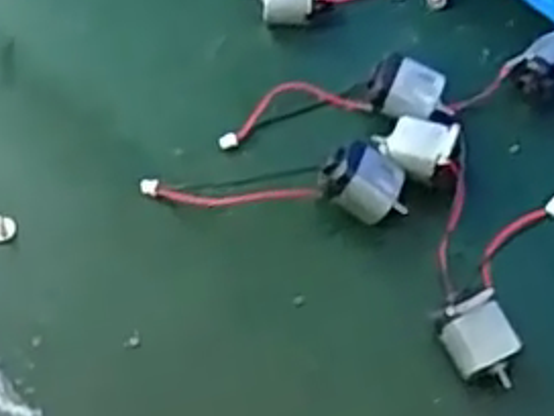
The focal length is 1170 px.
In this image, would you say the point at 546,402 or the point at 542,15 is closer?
the point at 546,402

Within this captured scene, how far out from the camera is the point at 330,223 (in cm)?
36.5

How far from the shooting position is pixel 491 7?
1.323 feet

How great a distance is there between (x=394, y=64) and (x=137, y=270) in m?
0.10

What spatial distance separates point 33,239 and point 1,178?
25 mm

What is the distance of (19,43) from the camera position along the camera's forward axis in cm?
40.4

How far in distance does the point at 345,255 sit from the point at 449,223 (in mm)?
34

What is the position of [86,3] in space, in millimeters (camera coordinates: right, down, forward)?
(-67, -72, 408)

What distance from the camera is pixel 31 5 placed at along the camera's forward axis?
1.346 feet

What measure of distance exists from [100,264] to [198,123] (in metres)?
0.06

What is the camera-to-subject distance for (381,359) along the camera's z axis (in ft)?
1.12

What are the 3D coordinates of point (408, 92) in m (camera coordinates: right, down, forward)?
(0.042, -0.036, 0.368)

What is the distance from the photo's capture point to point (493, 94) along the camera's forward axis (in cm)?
38.4

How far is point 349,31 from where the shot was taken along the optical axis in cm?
40.4

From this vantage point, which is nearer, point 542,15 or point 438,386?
point 438,386

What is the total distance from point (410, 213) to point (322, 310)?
0.140 ft

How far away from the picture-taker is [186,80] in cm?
39.0

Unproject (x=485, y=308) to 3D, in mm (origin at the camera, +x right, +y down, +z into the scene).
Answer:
(59, 28, 332)

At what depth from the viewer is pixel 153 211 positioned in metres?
0.36

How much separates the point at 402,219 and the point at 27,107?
0.13m
